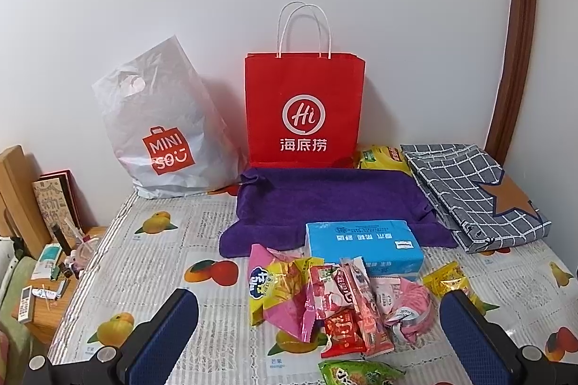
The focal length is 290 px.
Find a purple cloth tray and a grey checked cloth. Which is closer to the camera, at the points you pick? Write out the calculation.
Purple cloth tray: at (278, 201), depth ≈ 55.8 cm
Grey checked cloth: at (449, 171), depth ≈ 64.3 cm
Depths: 55.8 < 64.3
Answer: purple cloth tray
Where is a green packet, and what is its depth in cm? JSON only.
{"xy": [357, 384], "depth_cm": 24.5}
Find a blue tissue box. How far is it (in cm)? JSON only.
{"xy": [386, 244], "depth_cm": 38.4}
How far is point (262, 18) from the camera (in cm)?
51.0
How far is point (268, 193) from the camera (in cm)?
58.0
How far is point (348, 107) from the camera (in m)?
0.547
